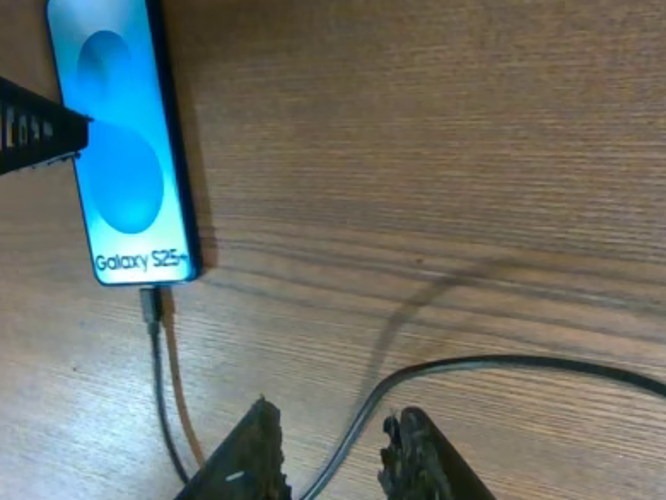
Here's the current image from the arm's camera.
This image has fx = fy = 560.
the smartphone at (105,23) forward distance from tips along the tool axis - 8.7 inches
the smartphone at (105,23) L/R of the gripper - left
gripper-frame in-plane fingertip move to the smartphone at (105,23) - 4.7 inches left; 2.0 inches up
